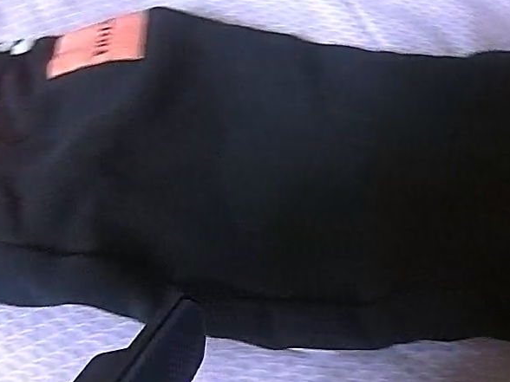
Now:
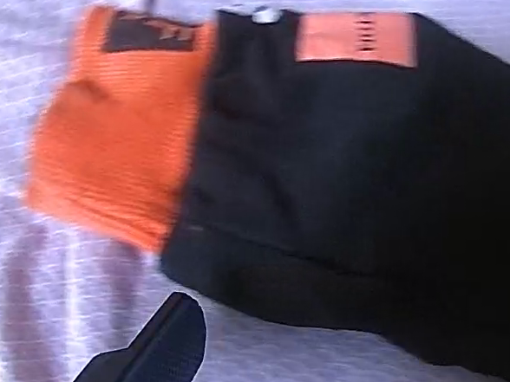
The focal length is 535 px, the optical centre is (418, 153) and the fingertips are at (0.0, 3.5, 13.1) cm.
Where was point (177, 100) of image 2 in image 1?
out of view
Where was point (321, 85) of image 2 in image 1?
[65, 95]
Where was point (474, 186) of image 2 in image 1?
[206, 156]
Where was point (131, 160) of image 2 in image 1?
out of view
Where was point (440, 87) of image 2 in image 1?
[173, 70]
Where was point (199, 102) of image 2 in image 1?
out of view
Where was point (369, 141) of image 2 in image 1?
[98, 135]
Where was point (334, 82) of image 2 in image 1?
[76, 89]
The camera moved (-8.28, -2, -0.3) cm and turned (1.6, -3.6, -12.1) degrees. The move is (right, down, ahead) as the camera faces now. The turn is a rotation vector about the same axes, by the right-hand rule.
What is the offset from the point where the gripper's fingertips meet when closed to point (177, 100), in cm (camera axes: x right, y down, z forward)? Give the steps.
In image 1: out of view, so can't triangulate
Estimated depth ≈ 15.4 cm
Right of the camera ≈ -7.5 cm
Down from the camera ≈ -1.7 cm
Offset = (right, down, depth) - fingertips = (-7.5, -1.7, 15.4) - (0.0, 3.5, 13.1) = (-7.5, -5.2, 2.3) cm
Would closing now pinch that exact spot? no
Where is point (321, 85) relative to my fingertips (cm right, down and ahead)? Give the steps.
In image 1: (65, 95)
Lens distortion: too large to triangulate
Estimated depth ≈ 18.0 cm
Right of the camera = (x - centre x) × depth / focal length = (321 - 418) × 18.0 / 535 = -3.3 cm
Down from the camera = (y - centre y) × depth / focal length = (85 - 153) × 18.0 / 535 = -2.3 cm
Offset = (right, down, depth) - fingertips = (-3.3, -2.3, 18.0) - (0.0, 3.5, 13.1) = (-3.3, -5.8, 4.9) cm
Would closing now pinch that exact spot? no
